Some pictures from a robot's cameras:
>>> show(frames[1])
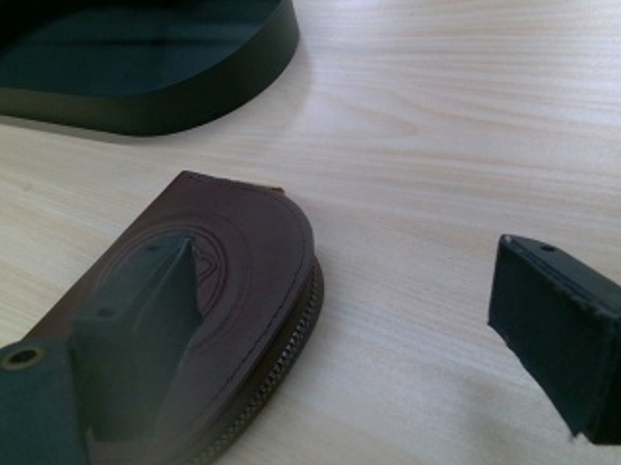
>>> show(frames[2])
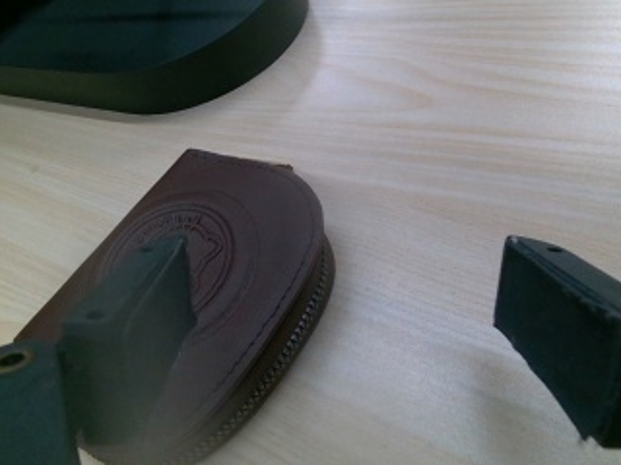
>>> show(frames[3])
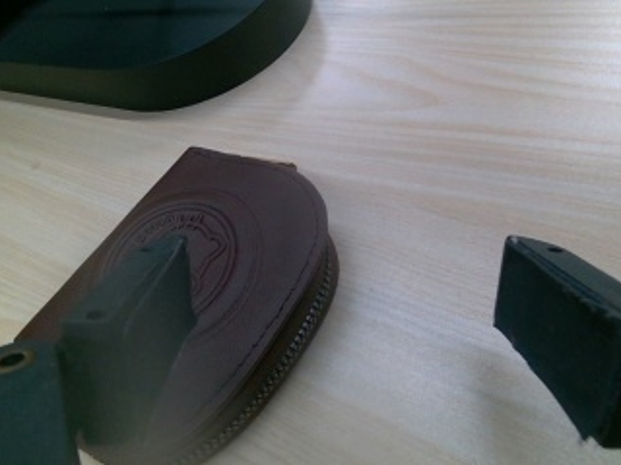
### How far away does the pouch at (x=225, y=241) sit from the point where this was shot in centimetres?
I'd estimate 14.3 cm.

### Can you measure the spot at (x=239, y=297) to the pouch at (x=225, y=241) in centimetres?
Roughly 2.2 cm in a straight line.

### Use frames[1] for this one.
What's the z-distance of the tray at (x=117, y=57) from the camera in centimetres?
Approximately 31.1 cm.

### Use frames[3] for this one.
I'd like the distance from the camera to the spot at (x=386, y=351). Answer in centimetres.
It's 13.8 cm away.

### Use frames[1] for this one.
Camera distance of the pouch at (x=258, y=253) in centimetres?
I'd say 14.8 cm.

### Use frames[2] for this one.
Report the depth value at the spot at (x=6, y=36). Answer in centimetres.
That's 35.7 cm.

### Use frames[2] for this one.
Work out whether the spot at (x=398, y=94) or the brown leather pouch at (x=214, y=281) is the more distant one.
The spot at (x=398, y=94), I'd say.

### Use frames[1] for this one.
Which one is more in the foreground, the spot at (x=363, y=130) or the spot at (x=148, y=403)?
The spot at (x=148, y=403), I think.

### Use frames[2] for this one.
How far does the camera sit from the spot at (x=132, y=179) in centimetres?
I'd say 21.4 cm.

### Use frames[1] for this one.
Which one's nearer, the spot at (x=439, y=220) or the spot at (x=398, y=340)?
The spot at (x=398, y=340), it seems.

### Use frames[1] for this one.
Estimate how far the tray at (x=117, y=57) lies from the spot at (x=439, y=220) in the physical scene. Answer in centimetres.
Roughly 27.2 cm.

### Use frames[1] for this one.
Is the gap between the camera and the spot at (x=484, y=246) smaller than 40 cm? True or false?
True

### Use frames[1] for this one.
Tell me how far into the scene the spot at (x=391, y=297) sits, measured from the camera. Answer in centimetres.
15.7 cm from the camera.

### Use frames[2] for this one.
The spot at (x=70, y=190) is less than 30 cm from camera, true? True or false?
True

